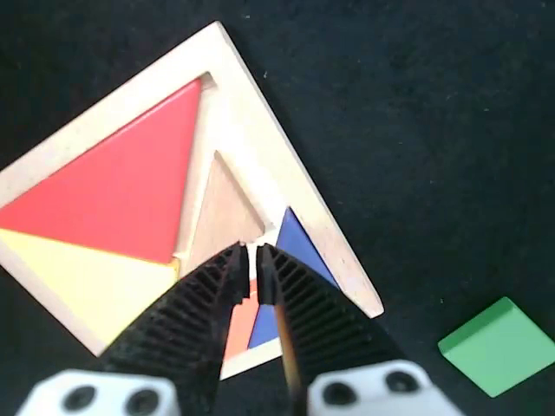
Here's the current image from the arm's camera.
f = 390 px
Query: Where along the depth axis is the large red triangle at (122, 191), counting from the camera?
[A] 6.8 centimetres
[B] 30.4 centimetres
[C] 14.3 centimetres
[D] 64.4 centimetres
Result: C
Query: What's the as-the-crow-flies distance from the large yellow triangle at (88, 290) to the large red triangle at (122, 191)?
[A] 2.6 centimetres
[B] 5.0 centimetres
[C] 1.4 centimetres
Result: B
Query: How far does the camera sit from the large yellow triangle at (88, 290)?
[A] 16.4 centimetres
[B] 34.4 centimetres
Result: A
